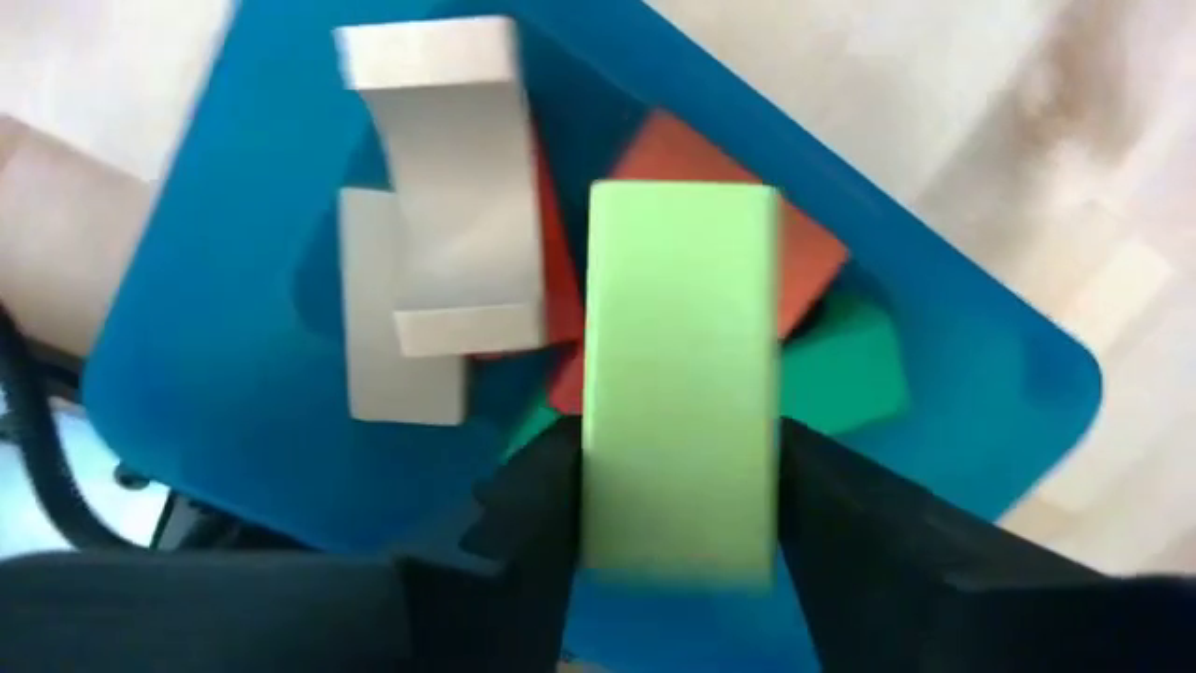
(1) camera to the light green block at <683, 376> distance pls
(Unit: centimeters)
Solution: 8.9
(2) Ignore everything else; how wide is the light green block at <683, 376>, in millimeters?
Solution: 29
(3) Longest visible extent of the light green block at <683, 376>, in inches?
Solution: 2.3
